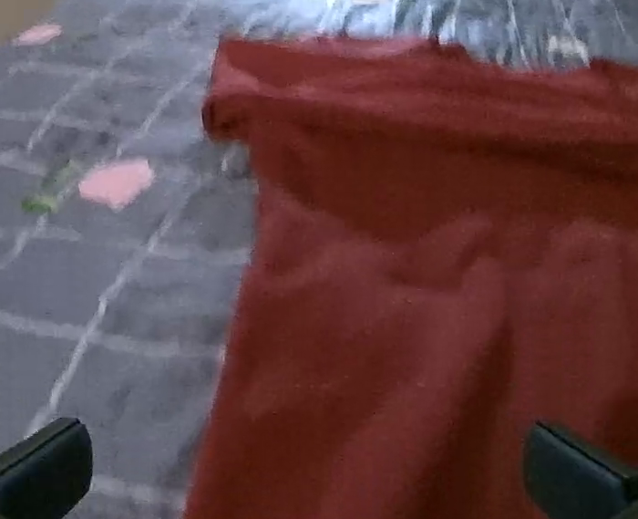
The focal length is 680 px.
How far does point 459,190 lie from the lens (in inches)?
15.31

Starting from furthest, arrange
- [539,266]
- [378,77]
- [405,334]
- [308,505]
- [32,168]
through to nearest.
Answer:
1. [378,77]
2. [32,168]
3. [539,266]
4. [405,334]
5. [308,505]

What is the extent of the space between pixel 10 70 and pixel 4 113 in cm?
7.9

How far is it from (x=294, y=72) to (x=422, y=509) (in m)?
0.351

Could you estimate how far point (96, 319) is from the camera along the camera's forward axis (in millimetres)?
287

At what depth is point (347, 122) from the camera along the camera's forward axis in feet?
1.376

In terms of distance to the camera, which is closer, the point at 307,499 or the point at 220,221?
the point at 307,499

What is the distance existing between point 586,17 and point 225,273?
2.093 feet

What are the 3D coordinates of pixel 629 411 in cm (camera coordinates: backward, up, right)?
(-24.1, -5.9, 12.1)

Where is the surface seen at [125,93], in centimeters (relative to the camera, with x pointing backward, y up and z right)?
(-47.1, 12.1, -14.1)

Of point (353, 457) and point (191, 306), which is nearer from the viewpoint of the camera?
point (353, 457)

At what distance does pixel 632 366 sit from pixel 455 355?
3.09 inches

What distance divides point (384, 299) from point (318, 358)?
1.95 inches

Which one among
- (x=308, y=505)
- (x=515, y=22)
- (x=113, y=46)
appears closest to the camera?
(x=308, y=505)

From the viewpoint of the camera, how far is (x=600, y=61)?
57.8cm

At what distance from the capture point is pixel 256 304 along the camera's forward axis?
28.9 cm

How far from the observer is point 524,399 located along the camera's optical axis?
25.8cm

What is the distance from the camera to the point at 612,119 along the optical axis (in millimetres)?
453

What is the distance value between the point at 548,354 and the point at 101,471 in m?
0.187

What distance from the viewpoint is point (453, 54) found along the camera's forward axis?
0.560m

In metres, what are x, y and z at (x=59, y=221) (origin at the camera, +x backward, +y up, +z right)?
(-0.345, 0.021, -0.139)

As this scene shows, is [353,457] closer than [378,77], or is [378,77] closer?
[353,457]

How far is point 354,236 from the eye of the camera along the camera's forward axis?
0.345 metres
